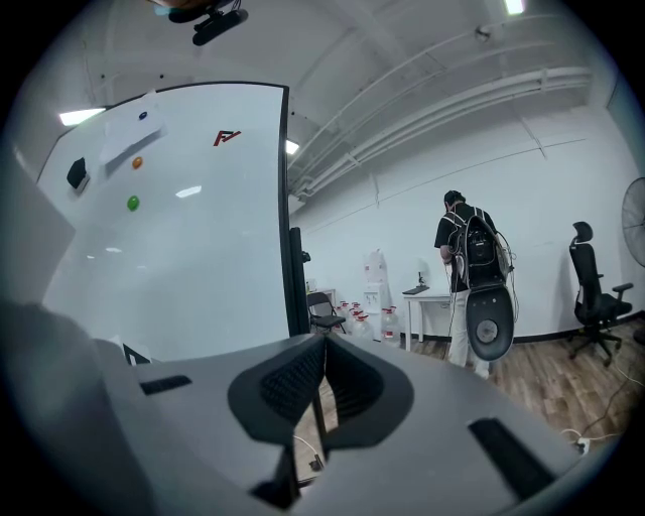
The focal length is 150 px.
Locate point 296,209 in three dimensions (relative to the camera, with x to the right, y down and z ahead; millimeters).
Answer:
(-753, -1283, 3900)

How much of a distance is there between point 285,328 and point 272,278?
0.330ft

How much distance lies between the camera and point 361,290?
2.648 m

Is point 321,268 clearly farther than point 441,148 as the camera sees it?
Yes

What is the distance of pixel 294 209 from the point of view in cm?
379.1

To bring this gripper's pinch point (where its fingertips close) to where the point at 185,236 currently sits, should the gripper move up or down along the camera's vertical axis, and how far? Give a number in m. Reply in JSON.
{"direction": "up", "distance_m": 0.093}

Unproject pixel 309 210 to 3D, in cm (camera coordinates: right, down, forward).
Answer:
(-39.9, -123.8, 387.0)

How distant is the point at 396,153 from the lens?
2155 millimetres

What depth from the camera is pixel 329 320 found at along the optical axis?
2.104 metres

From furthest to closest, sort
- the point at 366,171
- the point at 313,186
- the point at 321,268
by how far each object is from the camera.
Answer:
the point at 321,268
the point at 313,186
the point at 366,171

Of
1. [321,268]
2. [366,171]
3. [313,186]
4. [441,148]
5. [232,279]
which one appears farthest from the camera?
[321,268]

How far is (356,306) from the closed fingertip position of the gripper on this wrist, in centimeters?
246.5

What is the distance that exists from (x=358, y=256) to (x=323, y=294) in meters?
0.936

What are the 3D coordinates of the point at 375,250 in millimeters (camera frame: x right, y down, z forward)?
(841, -115, 2469)

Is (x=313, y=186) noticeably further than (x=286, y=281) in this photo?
Yes

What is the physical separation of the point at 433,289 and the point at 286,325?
6.554ft

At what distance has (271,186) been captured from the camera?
30.6 centimetres

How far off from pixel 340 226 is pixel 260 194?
2.864 m

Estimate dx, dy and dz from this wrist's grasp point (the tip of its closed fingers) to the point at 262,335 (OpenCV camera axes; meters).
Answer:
(-0.113, 0.096, 0.154)

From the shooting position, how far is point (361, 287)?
2651 mm

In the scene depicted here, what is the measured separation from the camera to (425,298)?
1.385m

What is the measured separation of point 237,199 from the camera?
277mm

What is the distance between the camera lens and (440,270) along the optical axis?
5.631 ft

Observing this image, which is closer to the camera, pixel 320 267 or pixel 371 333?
pixel 371 333

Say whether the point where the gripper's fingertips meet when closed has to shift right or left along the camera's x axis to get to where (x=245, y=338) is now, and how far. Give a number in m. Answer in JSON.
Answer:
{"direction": "left", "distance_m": 0.144}

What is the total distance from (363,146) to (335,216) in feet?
4.989

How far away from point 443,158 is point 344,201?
1.932 metres
